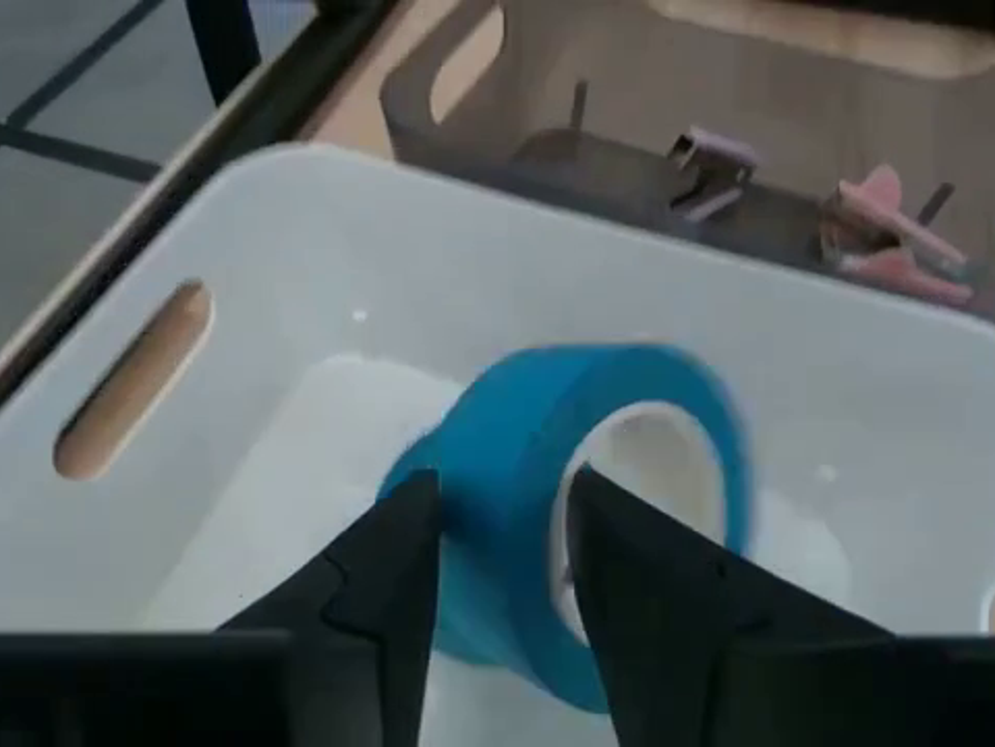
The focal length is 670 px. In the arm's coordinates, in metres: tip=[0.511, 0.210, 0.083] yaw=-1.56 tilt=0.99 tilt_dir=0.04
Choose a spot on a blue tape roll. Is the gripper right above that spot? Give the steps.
Blue tape roll: at (502, 416)
Spot straight below the gripper: (508, 497)
Error right in the picture ≈ -0.001 m
Error up in the picture ≈ 0.007 m
Picture right, in the arm's axes = (cos(yaw), sin(yaw)) = (cos(-1.56), sin(-1.56)) = (0.011, -1.000)
Picture up, in the arm's axes = (-sin(yaw), cos(yaw)) = (1.000, 0.011)
Move = error right × picture right + error up × picture up = -0.001 × (0.011, -1.000) + 0.007 × (1.000, 0.011) = (0.007, 0.001) m
Target = tip + move = (0.511, 0.210) + (0.007, 0.001) = (0.518, 0.211) m
Distance to move = √(0.007² + 0.001²) = 0.007 m
Lined up (within 0.02 m)? 0.007 < 0.02, so yes
